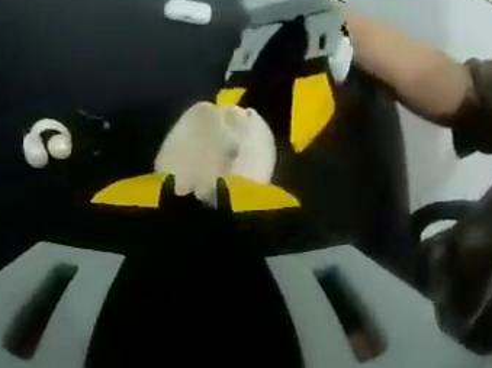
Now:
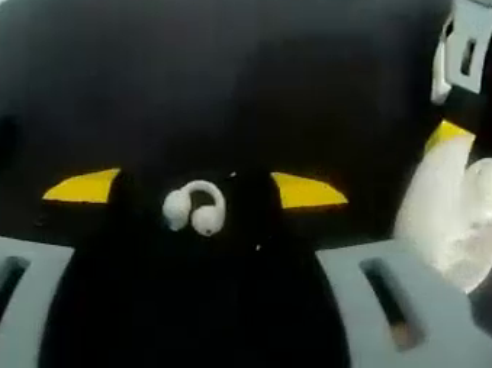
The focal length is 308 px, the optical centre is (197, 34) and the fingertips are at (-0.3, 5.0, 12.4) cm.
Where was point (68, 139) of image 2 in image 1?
out of view
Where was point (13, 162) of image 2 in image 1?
out of view
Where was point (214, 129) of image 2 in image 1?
[78, 92]
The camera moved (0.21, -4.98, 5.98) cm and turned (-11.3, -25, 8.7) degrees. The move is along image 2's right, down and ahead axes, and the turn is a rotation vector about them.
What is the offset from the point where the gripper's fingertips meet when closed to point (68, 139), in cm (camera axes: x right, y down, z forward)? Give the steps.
Match in image 1: out of view, so can't triangulate
Depth ≈ 17.4 cm
Right of the camera ≈ -8.1 cm
Down from the camera ≈ 6.7 cm
Offset = (right, down, depth) − fingertips = (-8.1, 6.7, 17.4) − (-0.3, 5.0, 12.4) = (-7.8, 1.7, 5.0) cm
Between the fingers? no
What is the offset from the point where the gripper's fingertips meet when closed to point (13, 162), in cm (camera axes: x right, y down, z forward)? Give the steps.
Match in image 1: out of view, so can't triangulate
Depth ≈ 15.9 cm
Right of the camera ≈ -11.8 cm
Down from the camera ≈ 8.3 cm
Offset = (right, down, depth) − fingertips = (-11.8, 8.3, 15.9) − (-0.3, 5.0, 12.4) = (-11.5, 3.3, 3.5) cm
Between the fingers? no
